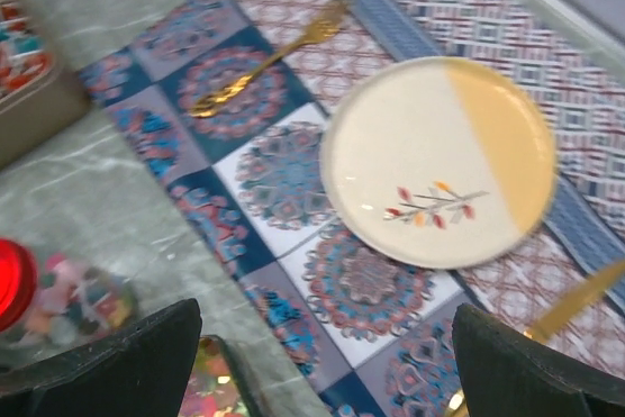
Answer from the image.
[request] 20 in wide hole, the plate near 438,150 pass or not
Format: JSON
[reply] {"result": true}
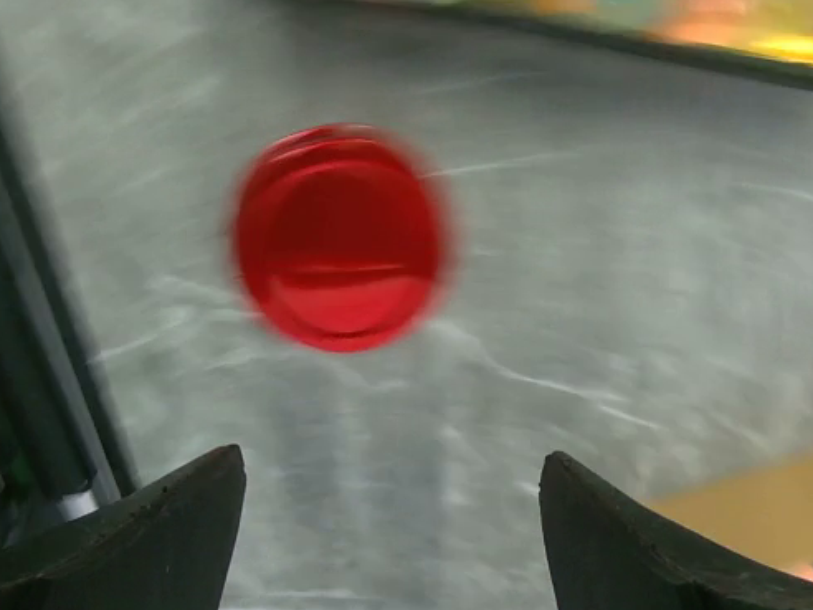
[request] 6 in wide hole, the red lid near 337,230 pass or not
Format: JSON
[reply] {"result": true}
